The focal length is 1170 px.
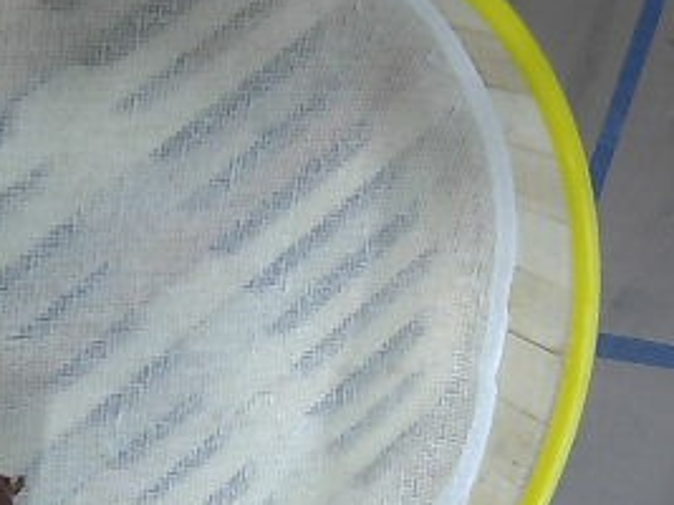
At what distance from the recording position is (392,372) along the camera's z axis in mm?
312

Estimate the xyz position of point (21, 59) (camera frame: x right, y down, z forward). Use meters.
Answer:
(-0.064, -0.040, 0.233)

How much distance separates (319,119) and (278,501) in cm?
10.0

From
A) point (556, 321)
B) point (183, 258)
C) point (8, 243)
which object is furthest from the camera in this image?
point (556, 321)

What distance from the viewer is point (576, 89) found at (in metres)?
0.44

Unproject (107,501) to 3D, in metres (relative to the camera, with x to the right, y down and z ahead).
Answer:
(-0.055, 0.060, 0.276)

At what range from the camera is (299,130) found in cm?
27.4

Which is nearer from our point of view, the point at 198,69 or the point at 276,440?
the point at 198,69

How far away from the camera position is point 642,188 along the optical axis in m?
0.47

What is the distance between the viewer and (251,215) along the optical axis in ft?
0.90

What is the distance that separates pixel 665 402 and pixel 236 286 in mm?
290

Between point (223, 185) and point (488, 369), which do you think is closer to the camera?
point (223, 185)

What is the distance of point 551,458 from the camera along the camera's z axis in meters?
0.30

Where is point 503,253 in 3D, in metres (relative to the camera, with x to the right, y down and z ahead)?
(0.041, 0.000, 0.302)

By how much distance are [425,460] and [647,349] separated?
0.671ft

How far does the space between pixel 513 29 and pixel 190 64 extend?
70mm

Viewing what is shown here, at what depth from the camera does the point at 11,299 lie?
9.76 inches

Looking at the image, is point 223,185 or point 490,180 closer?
point 223,185

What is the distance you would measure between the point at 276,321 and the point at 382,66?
6.7 cm

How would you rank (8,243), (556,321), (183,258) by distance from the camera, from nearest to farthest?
1. (8,243)
2. (183,258)
3. (556,321)

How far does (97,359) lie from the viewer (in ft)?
0.86

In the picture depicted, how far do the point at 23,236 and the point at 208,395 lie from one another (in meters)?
0.06

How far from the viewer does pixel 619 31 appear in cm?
43.9
